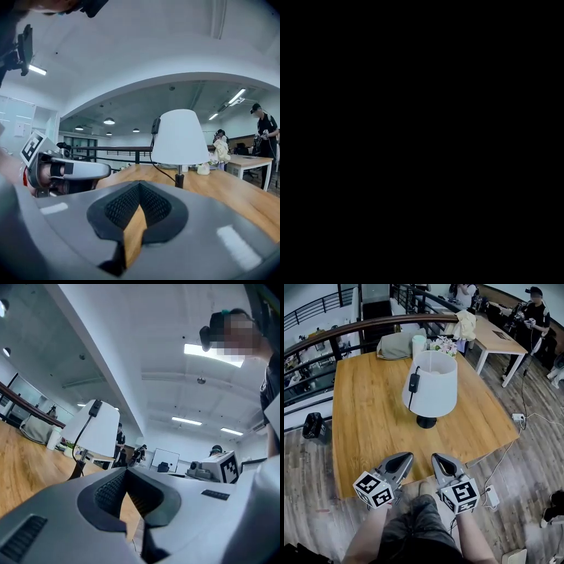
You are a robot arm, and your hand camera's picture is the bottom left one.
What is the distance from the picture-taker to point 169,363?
5.539 ft

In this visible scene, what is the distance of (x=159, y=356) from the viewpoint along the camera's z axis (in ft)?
5.278

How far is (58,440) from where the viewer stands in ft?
1.452

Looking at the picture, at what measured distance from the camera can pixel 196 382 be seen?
182.9cm

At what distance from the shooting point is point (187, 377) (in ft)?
6.002

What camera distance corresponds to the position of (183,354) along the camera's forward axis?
141.9 centimetres

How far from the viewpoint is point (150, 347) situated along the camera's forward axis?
1.473 m

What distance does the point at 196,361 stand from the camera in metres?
1.459

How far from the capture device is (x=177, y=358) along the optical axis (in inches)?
60.80
